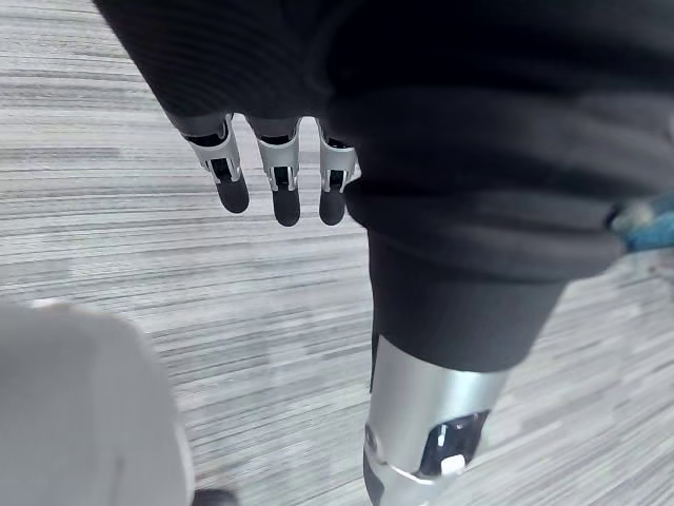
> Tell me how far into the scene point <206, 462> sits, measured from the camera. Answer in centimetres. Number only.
48.7
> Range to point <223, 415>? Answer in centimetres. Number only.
50.9
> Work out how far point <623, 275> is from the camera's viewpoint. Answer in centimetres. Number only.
107.9
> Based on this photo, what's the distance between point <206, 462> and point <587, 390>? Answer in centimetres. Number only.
96.6
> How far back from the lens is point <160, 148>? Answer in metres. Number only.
0.548
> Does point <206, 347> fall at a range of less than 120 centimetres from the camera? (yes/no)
Yes
